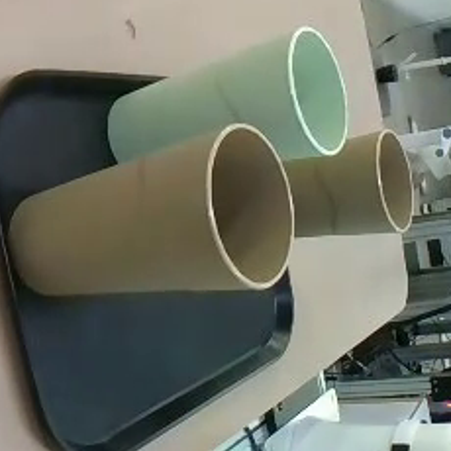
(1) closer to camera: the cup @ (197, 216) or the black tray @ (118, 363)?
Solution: the cup
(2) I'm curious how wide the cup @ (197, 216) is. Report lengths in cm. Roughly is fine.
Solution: 7 cm
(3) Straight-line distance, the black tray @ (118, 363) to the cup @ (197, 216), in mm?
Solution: 199 mm
